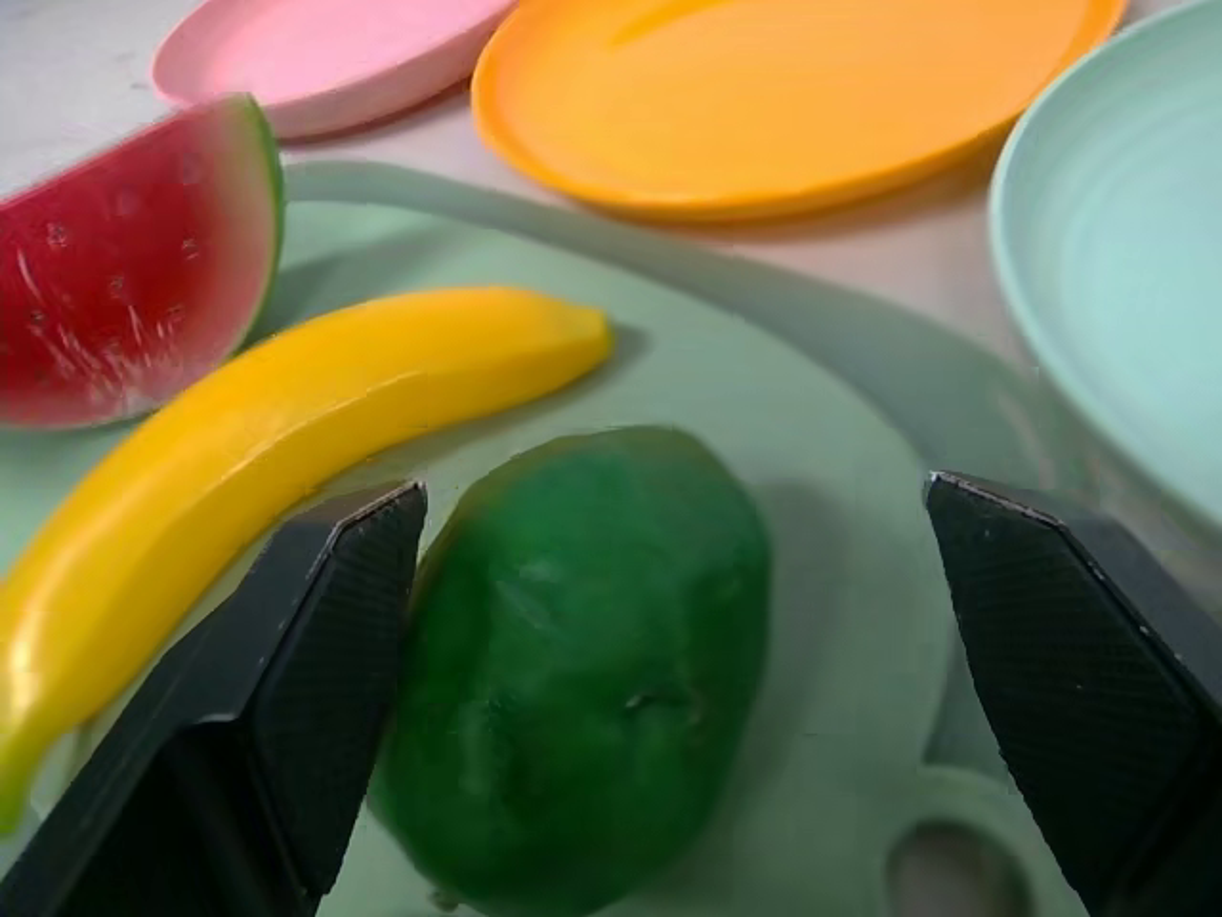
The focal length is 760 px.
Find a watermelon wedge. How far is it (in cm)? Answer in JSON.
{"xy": [138, 258], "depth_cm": 19.3}
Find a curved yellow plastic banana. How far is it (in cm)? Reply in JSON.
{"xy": [367, 377], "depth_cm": 16.3}
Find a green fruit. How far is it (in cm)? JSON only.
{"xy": [583, 663], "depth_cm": 8.3}
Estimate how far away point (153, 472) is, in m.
0.155
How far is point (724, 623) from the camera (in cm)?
9.6
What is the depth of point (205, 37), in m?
0.355
